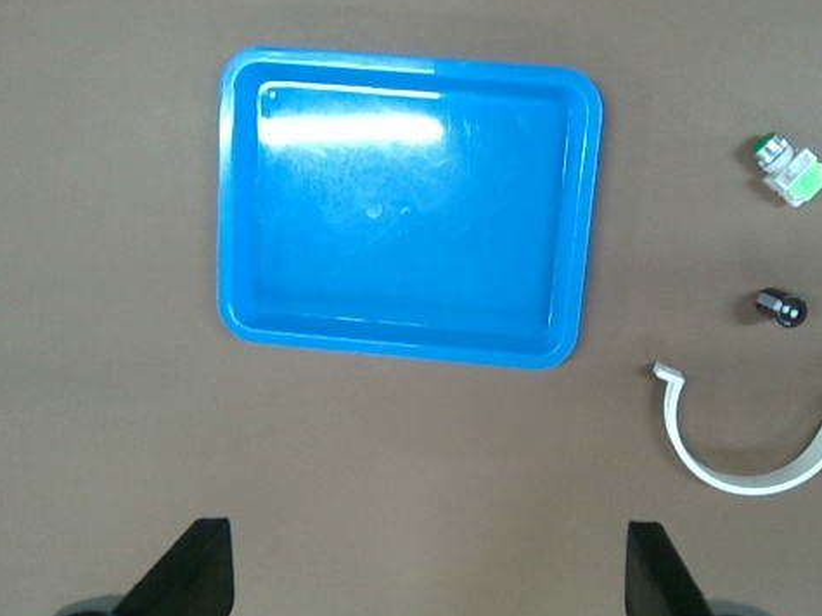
Would shoving the capacitor at (x=783, y=307) leftward bring it closer to the middle of the picture?
=> Yes
Where should a robot be, left or right of the capacitor at (x=783, y=307), to pull it away from the side edge of the picture it's nearest?
=> Left
